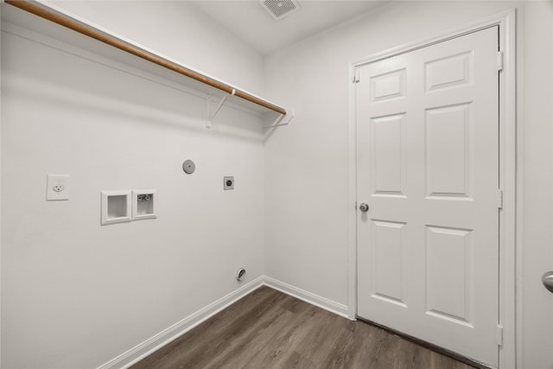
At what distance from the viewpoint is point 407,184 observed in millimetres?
1521

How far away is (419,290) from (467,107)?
1.21 meters

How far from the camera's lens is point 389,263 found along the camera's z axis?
1607 mm

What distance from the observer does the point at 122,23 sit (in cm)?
127

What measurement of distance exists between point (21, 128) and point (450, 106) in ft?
7.48

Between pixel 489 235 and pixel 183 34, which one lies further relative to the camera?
pixel 183 34

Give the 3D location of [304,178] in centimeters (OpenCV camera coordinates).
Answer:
(26, -6, 201)

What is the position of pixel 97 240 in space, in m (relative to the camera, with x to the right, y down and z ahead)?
(-0.98, 0.31, 1.19)

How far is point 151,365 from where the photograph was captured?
132 cm

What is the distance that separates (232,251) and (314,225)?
2.53ft

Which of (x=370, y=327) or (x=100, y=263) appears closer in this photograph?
(x=100, y=263)

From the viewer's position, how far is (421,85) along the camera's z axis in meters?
1.46

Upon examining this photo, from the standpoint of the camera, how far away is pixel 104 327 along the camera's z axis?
122 centimetres

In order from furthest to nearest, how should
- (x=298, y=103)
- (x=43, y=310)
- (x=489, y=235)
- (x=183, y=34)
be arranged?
1. (x=298, y=103)
2. (x=183, y=34)
3. (x=489, y=235)
4. (x=43, y=310)

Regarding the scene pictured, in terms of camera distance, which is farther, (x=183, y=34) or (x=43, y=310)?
(x=183, y=34)

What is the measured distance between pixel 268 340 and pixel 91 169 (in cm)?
154

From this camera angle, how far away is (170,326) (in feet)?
4.99

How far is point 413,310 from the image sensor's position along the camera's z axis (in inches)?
59.7

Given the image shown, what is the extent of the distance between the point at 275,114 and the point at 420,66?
1204mm

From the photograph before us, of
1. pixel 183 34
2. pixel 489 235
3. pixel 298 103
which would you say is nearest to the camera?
pixel 489 235

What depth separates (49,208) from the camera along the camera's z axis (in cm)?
105

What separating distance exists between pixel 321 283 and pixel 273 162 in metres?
1.21

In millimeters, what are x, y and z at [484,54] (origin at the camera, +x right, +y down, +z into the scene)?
(1213, -756, 1277)
